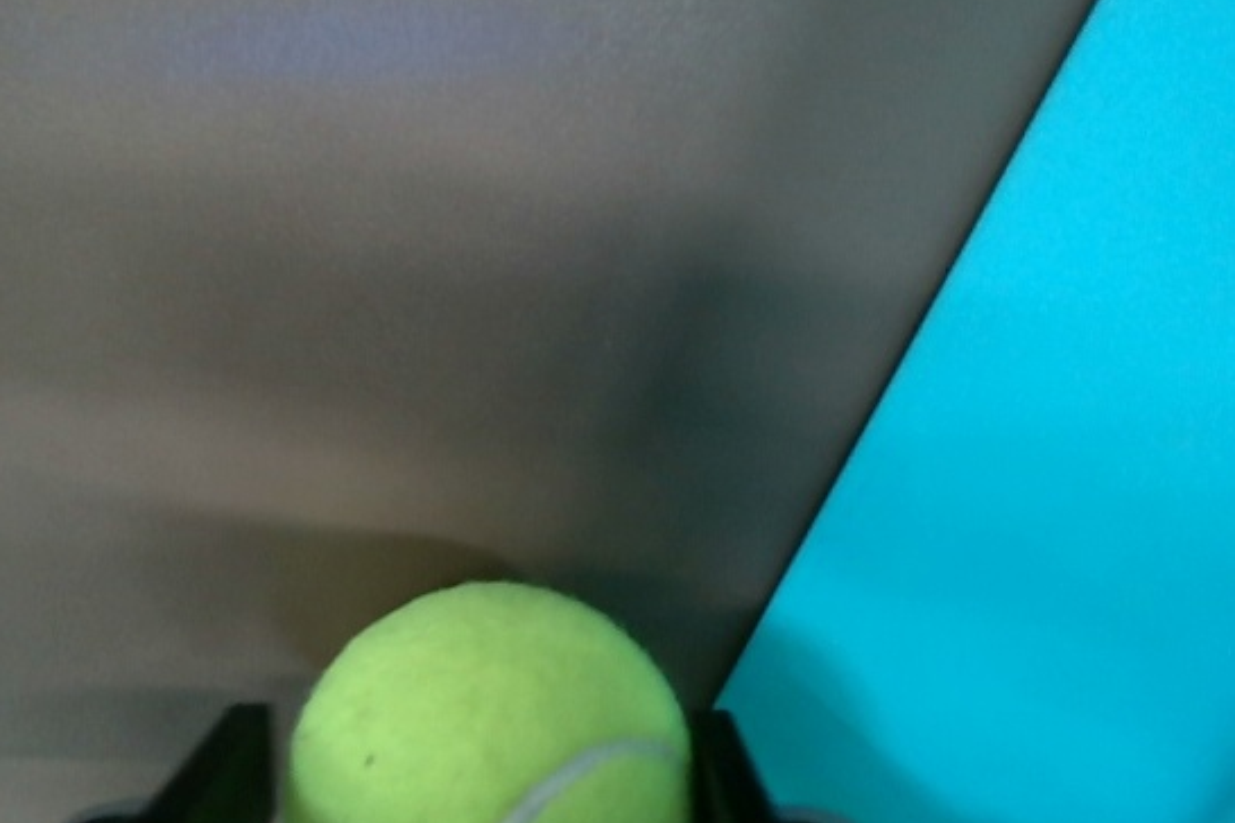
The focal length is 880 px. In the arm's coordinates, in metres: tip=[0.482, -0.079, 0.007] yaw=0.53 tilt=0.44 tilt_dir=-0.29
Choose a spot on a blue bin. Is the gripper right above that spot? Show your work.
Blue bin: pixel (1082, 466)
Spot straight below the gripper: (471, 704)
Offset right in the picture: about 0.146 m
Offset up in the picture: about 0.028 m
Picture right, in the arm's axes = (cos(yaw), sin(yaw)) = (cos(0.53), sin(0.53)) = (0.863, 0.506)
Picture up, in the arm's axes = (-sin(yaw), cos(yaw)) = (-0.506, 0.863)
Move = offset right * picture right + offset up * picture up = 0.146 * (0.863, 0.506) + 0.028 * (-0.506, 0.863) = (0.112, 0.098) m
Goal = tip + move = (0.482, -0.079) + (0.112, 0.098) = (0.594, 0.019) m
Distance to move = sqrt(0.112^2 + 0.098^2) = 0.149 m
Lined up (within 0.02 m)? 0.149 >= 0.02, so no
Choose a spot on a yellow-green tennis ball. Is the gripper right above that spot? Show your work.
Yellow-green tennis ball: pixel (487, 772)
Spot straight below the gripper: (471, 704)
Offset right in the picture: about -0.008 m
Offset up in the picture: about 0.031 m (as if seen from straight overhead; perspective puts the point's pixel below the landing spot)
Picture right, in the arm's axes = (cos(yaw), sin(yaw)) = (cos(0.53), sin(0.53)) = (0.863, 0.506)
Picture up, in the arm's axes = (-sin(yaw), cos(yaw)) = (-0.506, 0.863)
Move = offset right * picture right + offset up * picture up = -0.008 * (0.863, 0.506) + 0.031 * (-0.506, 0.863) = (-0.023, 0.023) m
Goal = tip + move = (0.482, -0.079) + (-0.023, 0.023) = (0.459, -0.056) m
Distance to move = sqrt((-0.023)^2 + 0.023^2) = 0.033 m
Lined up (within 0.02 m)? 0.033 >= 0.02, so no
